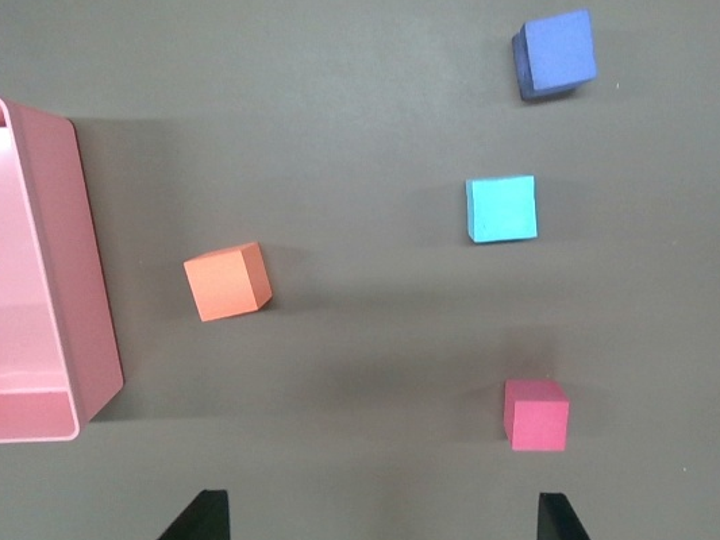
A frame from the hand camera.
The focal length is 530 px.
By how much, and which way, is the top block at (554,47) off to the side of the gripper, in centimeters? 13.2 centimeters to the right.
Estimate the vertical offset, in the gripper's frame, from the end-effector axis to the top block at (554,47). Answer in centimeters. 26.7 centimeters up.
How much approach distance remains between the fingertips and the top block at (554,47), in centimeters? 32.8 centimeters.
